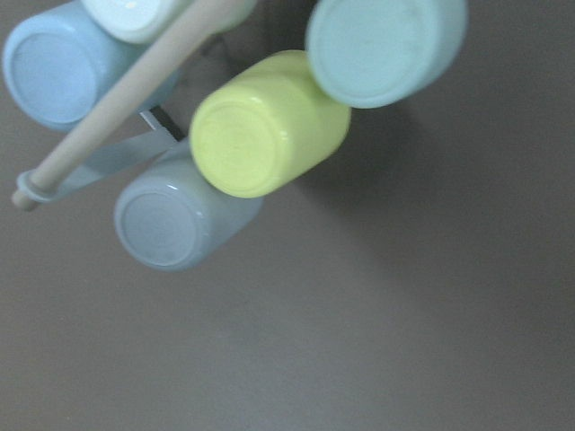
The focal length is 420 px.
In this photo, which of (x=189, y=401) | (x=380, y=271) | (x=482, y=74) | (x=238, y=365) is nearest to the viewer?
(x=482, y=74)

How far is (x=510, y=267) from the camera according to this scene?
37.0 centimetres

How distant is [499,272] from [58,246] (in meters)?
0.438

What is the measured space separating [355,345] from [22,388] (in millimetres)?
429

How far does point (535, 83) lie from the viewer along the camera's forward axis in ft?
1.041

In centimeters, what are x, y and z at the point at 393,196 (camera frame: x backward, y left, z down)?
(-36.5, -9.2, -1.9)

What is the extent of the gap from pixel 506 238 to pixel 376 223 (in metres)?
0.111

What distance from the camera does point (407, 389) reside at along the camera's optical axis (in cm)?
43.4

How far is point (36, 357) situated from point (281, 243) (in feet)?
1.147

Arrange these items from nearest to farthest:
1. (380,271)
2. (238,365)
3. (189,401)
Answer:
(380,271) < (238,365) < (189,401)

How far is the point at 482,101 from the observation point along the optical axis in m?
0.328

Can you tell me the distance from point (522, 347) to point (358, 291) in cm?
16.3

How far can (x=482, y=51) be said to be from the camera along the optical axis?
31.6 cm

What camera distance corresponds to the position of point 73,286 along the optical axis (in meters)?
0.457

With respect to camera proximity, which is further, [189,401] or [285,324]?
[189,401]

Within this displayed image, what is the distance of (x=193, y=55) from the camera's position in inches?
13.81

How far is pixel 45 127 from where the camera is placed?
39.6 cm

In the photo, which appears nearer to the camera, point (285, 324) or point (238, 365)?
point (285, 324)

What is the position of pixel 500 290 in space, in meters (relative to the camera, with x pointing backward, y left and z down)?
(-0.380, -0.194, 0.066)

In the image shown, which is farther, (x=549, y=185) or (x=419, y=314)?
(x=419, y=314)

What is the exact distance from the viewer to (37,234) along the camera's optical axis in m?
0.441

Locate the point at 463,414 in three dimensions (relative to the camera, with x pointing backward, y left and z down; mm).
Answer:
(-435, -183, 205)

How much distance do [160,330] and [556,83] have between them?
43.6 centimetres
